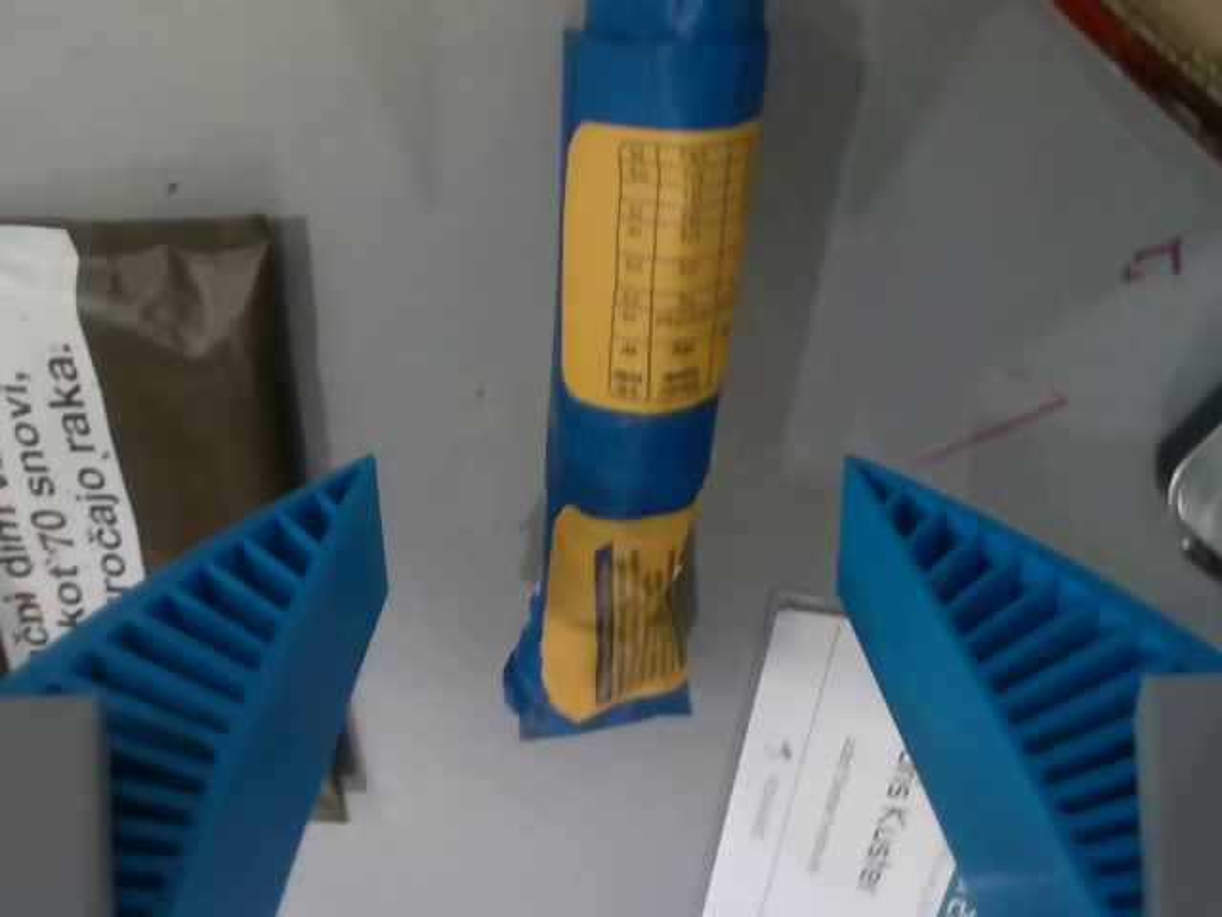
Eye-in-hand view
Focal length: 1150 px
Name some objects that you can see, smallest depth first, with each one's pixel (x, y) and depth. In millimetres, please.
red-rimmed object: [1177, 92]; 211 mm
white business card: [829, 814]; 282 mm

